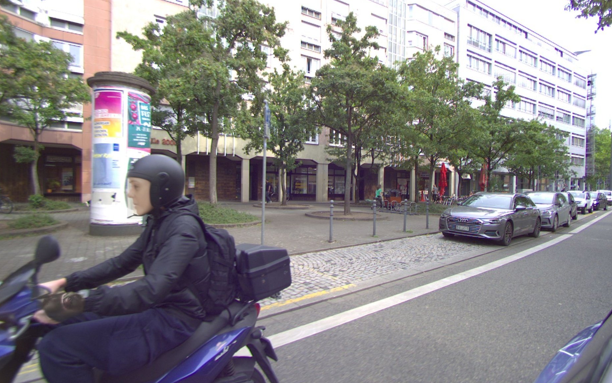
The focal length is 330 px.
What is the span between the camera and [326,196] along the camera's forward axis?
2820 centimetres

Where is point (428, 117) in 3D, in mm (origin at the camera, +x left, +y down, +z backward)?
(-6631, -3836, -17703)

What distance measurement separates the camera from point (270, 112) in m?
7.37

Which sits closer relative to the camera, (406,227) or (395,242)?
(395,242)

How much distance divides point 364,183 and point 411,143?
11678 millimetres

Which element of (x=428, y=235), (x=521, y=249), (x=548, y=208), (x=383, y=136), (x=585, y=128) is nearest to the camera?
(x=521, y=249)

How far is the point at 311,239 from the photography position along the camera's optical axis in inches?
341

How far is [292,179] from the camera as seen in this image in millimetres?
29984

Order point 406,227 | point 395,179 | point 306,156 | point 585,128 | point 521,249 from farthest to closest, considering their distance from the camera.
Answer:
point 585,128
point 395,179
point 306,156
point 406,227
point 521,249

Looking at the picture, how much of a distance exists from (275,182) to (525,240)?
2115 centimetres

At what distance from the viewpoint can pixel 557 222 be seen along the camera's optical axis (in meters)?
12.8

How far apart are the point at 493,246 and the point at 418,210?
9679 millimetres

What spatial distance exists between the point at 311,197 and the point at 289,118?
1615 cm

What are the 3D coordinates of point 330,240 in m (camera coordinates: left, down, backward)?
(-0.65, 1.22, -8.59)

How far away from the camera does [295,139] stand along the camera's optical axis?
838 inches

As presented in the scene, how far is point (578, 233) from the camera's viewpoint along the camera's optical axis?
11943 mm

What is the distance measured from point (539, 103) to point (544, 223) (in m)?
45.7

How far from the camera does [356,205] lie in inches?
905

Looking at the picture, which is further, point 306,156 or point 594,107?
point 594,107

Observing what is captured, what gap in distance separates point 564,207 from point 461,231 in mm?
7146

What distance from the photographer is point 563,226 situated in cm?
1417

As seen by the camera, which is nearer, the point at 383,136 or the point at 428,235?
the point at 428,235

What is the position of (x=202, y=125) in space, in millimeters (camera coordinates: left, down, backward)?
(4396, -2716, -14016)
